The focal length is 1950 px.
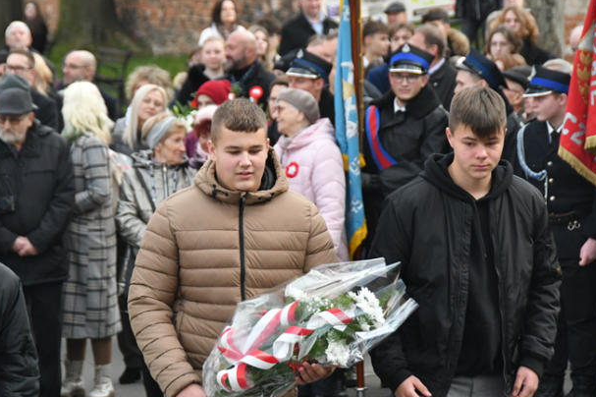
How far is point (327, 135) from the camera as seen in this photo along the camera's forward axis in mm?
13678

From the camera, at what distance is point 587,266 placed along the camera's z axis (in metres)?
12.7

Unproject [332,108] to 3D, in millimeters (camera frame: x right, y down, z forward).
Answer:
(277, -725, 15743)

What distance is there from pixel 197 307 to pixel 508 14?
13.8 m

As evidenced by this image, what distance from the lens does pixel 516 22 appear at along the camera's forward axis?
2061 cm

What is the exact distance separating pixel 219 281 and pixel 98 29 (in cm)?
3360

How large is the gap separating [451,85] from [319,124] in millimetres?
3629

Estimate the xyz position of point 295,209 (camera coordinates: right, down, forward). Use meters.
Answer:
(-0.01, 0.04, 7.52)

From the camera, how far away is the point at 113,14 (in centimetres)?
4124

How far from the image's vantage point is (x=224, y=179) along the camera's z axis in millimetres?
7430

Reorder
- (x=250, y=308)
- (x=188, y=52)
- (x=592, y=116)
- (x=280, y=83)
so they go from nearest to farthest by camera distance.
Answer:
(x=250, y=308) → (x=592, y=116) → (x=280, y=83) → (x=188, y=52)

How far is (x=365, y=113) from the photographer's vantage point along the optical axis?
14.5m

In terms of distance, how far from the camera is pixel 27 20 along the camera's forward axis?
34.3 metres

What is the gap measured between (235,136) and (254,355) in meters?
0.98

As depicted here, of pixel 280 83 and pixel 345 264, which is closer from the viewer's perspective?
pixel 345 264

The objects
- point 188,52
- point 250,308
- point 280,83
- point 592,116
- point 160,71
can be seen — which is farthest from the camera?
point 188,52

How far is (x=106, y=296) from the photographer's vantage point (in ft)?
47.6

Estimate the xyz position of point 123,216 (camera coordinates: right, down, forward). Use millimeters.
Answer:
(-1260, 131, 14044)

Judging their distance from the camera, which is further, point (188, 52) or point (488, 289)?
point (188, 52)

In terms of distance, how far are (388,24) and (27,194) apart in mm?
12134

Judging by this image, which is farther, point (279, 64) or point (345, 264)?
point (279, 64)

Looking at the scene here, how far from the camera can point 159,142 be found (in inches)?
553

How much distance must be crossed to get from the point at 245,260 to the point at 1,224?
622 centimetres
